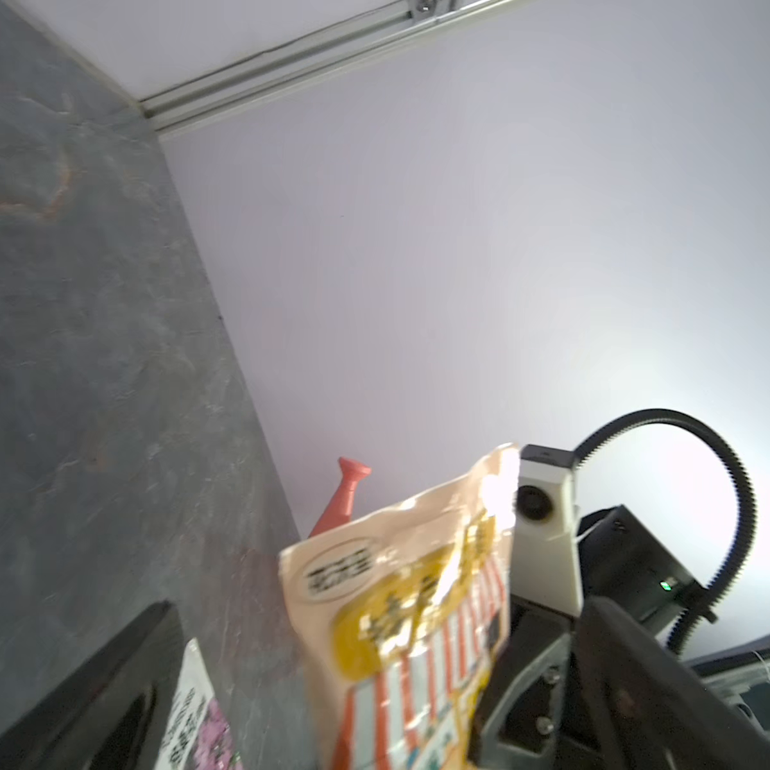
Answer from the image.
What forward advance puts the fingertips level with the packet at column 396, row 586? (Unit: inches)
1.0
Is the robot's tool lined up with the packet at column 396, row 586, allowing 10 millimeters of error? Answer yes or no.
no
